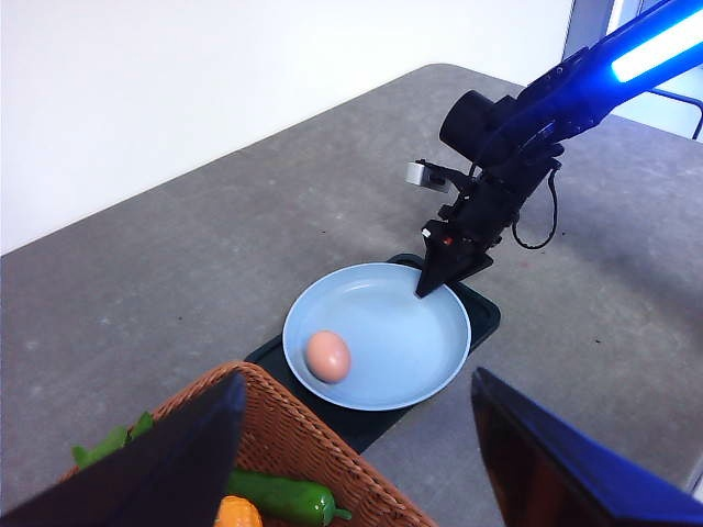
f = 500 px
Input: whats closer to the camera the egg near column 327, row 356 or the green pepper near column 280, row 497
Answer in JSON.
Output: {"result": "green pepper"}
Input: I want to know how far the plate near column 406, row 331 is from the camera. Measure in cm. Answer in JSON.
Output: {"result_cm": 57.0}
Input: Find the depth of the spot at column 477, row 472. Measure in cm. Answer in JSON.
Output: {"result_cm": 45.3}
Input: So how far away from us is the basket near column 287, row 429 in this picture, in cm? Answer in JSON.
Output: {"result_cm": 44.2}
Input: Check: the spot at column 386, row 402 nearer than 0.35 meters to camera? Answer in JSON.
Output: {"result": false}
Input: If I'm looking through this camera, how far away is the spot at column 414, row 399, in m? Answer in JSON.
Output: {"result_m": 0.491}
